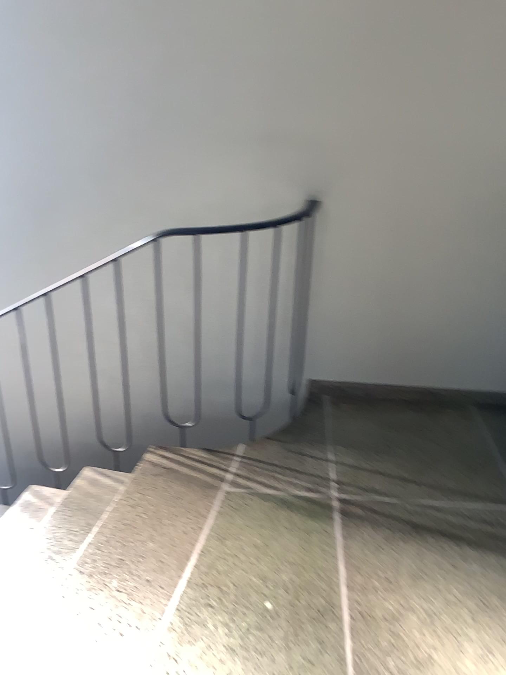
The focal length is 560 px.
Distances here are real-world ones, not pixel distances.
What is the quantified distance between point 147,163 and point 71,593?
5.24ft

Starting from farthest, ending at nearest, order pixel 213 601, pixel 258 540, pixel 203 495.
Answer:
pixel 203 495 → pixel 258 540 → pixel 213 601

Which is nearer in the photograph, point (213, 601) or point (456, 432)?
point (213, 601)

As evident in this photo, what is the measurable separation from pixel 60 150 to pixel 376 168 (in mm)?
1284

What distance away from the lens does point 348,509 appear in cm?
201

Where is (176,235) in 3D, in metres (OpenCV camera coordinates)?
(-0.30, -0.39, 2.15)

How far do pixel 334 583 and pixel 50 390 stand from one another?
1764 millimetres

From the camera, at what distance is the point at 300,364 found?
8.63ft

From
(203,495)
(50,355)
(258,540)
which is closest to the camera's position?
(258,540)

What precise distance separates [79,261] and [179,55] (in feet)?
3.17

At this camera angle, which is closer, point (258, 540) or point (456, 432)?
point (258, 540)

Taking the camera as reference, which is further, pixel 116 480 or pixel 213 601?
pixel 116 480

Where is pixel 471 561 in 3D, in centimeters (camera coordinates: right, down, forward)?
(70, 73, 181)

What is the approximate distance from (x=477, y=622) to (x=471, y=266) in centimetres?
137

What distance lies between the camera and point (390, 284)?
95.9 inches

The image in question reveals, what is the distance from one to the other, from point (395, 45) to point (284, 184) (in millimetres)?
637

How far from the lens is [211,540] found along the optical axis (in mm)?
1862

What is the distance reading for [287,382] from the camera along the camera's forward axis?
2674 millimetres

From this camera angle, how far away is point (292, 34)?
205 cm

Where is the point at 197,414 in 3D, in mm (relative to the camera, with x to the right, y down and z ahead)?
(-281, 391, 2801)

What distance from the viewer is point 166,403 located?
9.16 ft

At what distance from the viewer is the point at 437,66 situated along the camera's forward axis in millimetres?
2051

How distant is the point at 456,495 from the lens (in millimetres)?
2076
